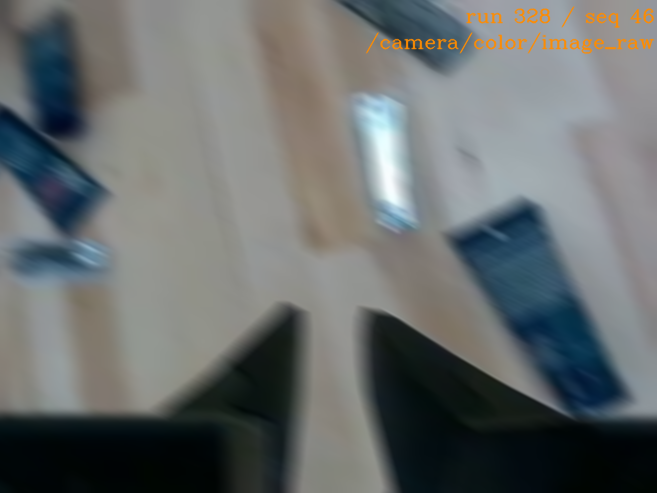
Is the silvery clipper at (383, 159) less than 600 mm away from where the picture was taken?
yes
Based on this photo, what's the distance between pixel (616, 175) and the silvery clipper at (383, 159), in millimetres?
roughly 119 mm
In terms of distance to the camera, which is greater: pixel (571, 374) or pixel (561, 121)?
The more distant is pixel (561, 121).
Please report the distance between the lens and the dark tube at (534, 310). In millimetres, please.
That's 222 mm.
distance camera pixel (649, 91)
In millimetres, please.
The depth is 243 mm.
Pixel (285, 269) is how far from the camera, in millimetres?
I'd estimate 267 mm.
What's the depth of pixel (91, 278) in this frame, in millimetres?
Close to 289 mm.
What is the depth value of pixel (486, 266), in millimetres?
It's 237 mm away.
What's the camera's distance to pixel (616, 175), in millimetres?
It's roughly 241 mm from the lens.
